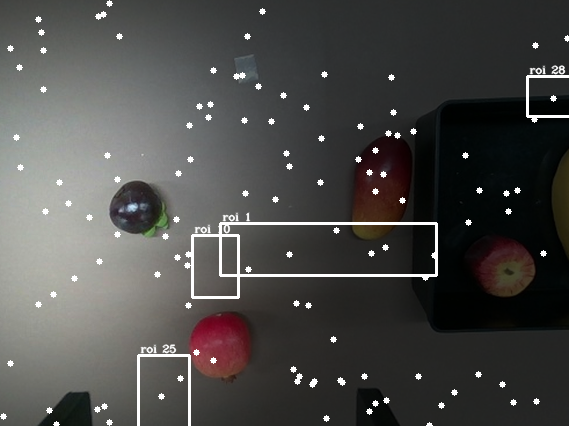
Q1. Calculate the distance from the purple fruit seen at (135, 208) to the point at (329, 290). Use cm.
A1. about 25.9 centimeters

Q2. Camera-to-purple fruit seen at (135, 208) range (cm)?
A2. about 50.4 centimeters

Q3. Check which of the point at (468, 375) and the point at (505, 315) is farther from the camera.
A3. the point at (468, 375)

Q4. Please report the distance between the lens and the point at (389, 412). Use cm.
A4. about 13.2 centimeters

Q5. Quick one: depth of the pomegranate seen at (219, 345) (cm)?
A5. about 51.6 centimeters

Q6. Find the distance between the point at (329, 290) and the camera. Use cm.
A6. about 57.4 centimeters

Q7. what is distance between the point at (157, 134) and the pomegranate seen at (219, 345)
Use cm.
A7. about 26.4 centimeters

